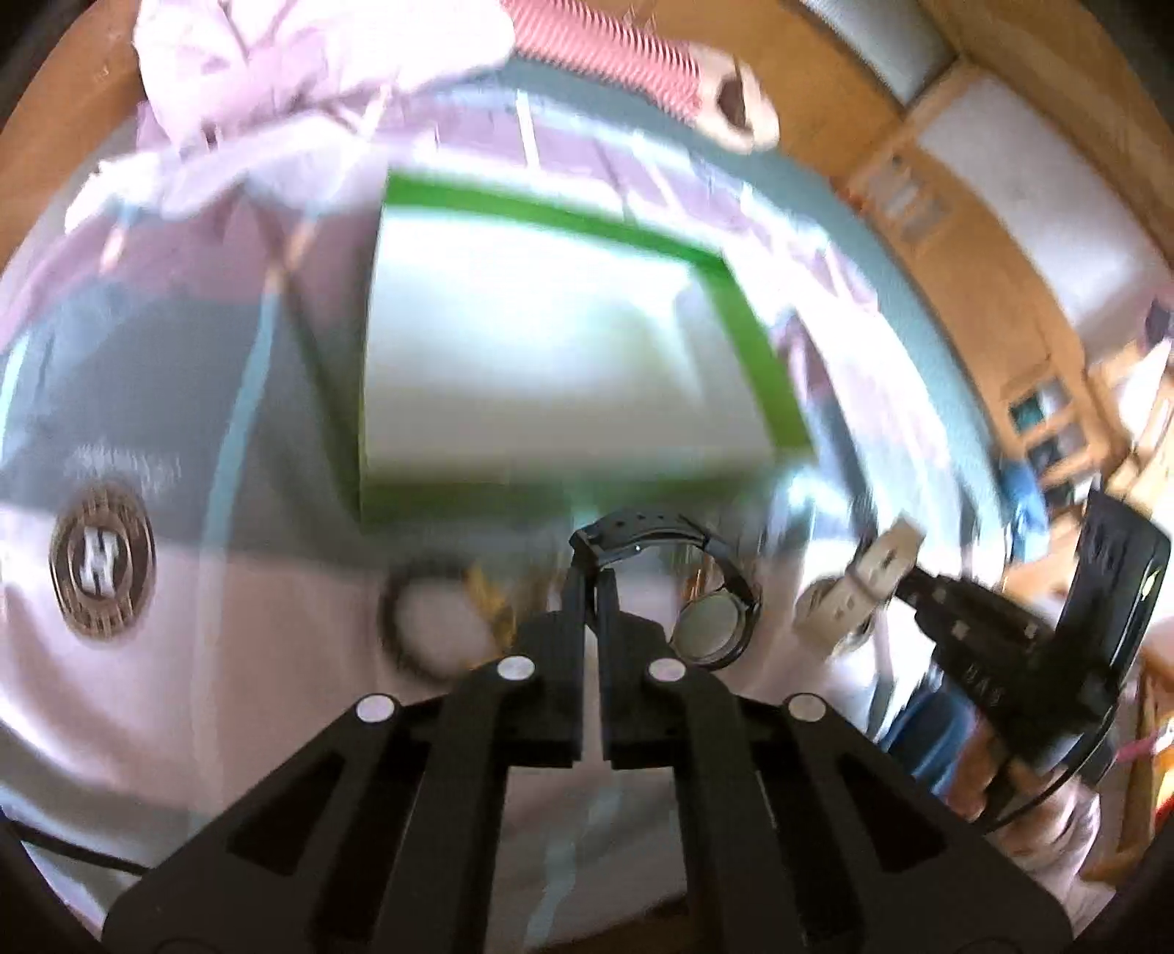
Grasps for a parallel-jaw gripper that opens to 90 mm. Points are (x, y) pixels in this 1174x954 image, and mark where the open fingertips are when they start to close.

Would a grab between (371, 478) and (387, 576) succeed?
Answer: No

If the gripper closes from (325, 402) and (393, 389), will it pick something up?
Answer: Yes

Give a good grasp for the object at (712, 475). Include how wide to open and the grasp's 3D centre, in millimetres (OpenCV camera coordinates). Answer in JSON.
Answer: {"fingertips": [[666, 448], [690, 518]], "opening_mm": 42, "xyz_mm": [50, 8, 245]}

